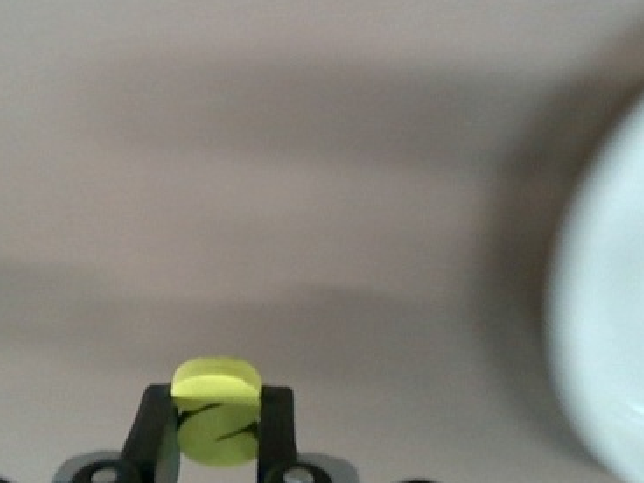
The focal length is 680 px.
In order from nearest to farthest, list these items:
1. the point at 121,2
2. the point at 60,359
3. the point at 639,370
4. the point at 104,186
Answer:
the point at 121,2 < the point at 104,186 < the point at 60,359 < the point at 639,370

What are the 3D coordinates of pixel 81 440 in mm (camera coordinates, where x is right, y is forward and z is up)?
(-89, 251, -73)

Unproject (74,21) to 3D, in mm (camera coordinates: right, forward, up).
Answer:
(-74, 193, 66)

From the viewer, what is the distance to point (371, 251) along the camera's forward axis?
0.235 metres

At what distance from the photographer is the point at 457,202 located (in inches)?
9.12

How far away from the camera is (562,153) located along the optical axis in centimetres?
22.9

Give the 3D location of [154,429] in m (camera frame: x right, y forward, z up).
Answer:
(-0.034, 0.138, -0.038)

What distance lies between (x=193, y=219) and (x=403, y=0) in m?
0.097

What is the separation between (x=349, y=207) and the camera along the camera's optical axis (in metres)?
0.228

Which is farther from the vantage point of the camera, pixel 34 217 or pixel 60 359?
pixel 60 359

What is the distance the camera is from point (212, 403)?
149 millimetres

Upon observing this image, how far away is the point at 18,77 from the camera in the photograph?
197 mm

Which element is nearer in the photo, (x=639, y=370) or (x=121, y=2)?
(x=121, y=2)

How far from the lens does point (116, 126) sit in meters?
0.207

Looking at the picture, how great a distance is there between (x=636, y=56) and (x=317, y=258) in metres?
0.122

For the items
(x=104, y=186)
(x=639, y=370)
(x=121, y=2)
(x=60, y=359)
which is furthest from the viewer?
(x=639, y=370)

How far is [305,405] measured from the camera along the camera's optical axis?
25.6 centimetres

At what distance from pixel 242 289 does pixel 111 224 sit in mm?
50

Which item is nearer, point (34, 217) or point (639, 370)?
point (34, 217)

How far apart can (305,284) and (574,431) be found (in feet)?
0.406

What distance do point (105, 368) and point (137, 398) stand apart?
0.016m

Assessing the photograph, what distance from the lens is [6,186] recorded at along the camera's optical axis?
0.689 feet

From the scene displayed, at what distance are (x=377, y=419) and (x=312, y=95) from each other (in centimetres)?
12.5
